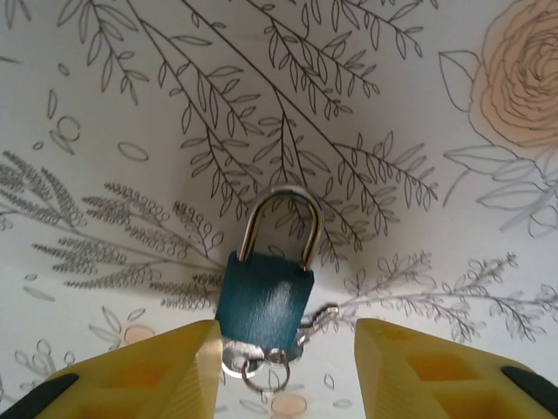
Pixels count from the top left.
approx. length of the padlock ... 4.8 centimetres.
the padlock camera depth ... 9.5 centimetres.
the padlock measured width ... 2.4 centimetres.
